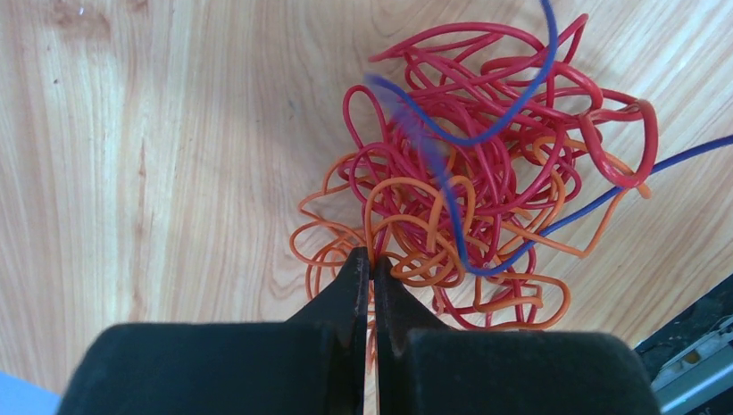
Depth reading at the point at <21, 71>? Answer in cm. 17.4
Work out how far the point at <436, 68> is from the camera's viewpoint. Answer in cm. 12.2
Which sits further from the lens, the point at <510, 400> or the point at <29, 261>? point at <29, 261>
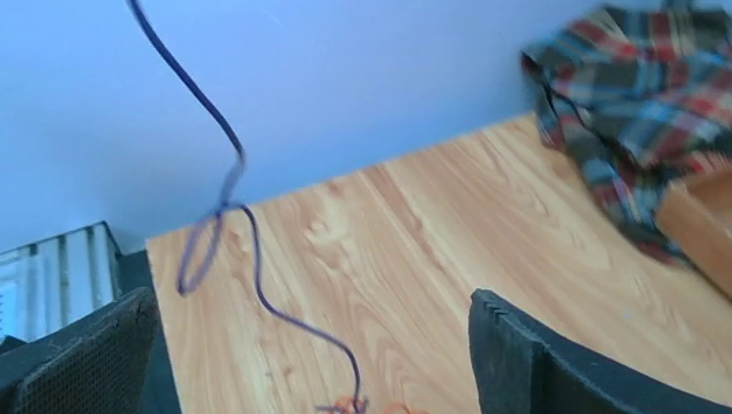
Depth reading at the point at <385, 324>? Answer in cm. 49.3
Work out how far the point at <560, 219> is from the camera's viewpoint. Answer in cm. 57.2
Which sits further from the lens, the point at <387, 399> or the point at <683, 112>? point at <683, 112>
